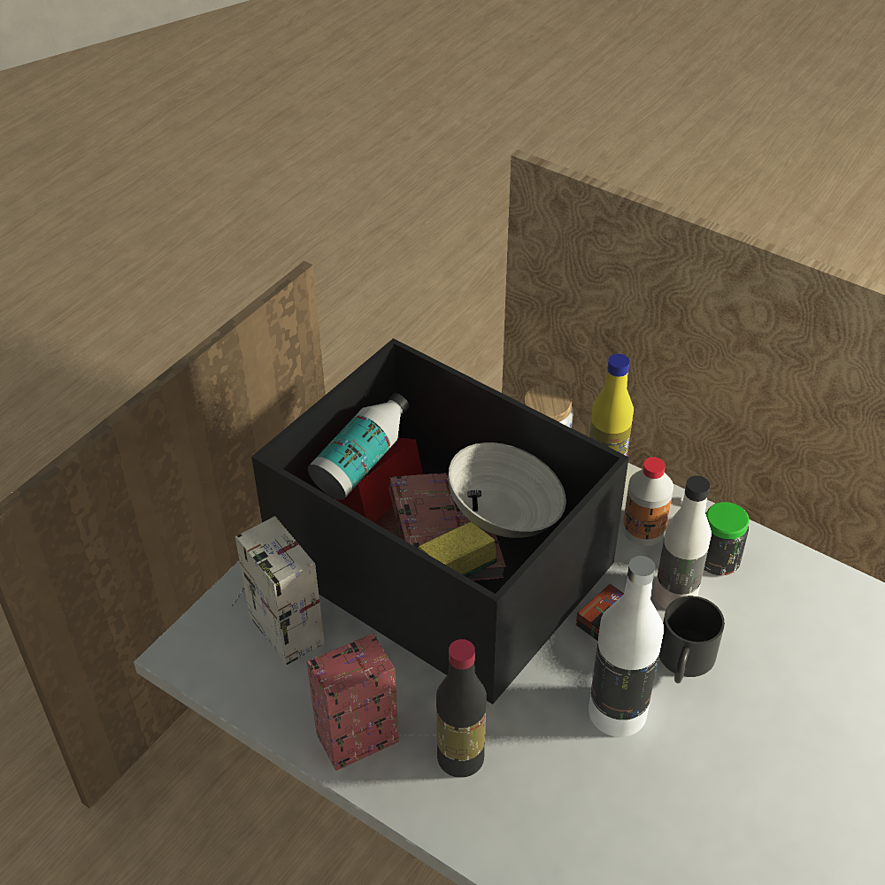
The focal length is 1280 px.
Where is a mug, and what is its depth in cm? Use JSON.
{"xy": [693, 627], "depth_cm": 175.6}
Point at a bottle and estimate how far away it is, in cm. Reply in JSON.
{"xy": [613, 407], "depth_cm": 184.7}
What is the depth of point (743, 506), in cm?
224.5
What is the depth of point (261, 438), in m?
2.271
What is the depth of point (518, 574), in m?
1.556
